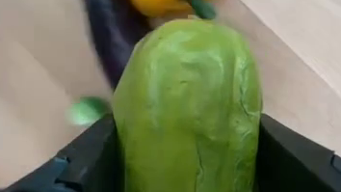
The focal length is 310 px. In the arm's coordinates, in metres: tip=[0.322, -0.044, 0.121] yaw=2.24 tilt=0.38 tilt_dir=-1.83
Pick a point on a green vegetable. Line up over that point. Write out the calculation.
Green vegetable: at (188, 134)
Going straight down, the gripper lands at: (187, 130)
Error right in the image: about 0.004 m
Error up in the image: about 0.005 m
Image right, in the arm's axes = (cos(yaw), sin(yaw)) = (cos(2.24), sin(2.24)) = (-0.620, 0.784)
Image up, in the arm's axes = (-sin(yaw), cos(yaw)) = (-0.784, -0.620)
Move = error right * image right + error up * image up = 0.004 * (-0.620, 0.784) + 0.005 * (-0.784, -0.620) = (-0.006, 0.000) m
New position = tip + move = (0.322, -0.044) + (-0.006, 0.000) = (0.316, -0.044) m
Length of the move = sqrt((-0.006)^2 + 0.000^2) = 0.006 m
Lined up to begin with (within 0.02 m)? 0.006 < 0.02, so yes
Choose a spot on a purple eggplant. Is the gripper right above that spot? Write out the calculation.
Purple eggplant: at (101, 4)
Going straight down, the gripper lands at: (187, 130)
Error right in the image: about -0.064 m
Error up in the image: about 0.058 m
Image right, in the arm's axes = (cos(yaw), sin(yaw)) = (cos(2.24), sin(2.24)) = (-0.620, 0.784)
Image up, in the arm's axes = (-sin(yaw), cos(yaw)) = (-0.784, -0.620)
Move = error right * image right + error up * image up = -0.064 * (-0.620, 0.784) + 0.058 * (-0.784, -0.620) = (-0.006, -0.086) m
New position = tip + move = (0.322, -0.044) + (-0.006, -0.086) = (0.316, -0.130) m
Length of the move = sqrt((-0.006)^2 + (-0.086)^2) = 0.086 m
Lined up (within 0.02 m)? 0.086 >= 0.02, so no
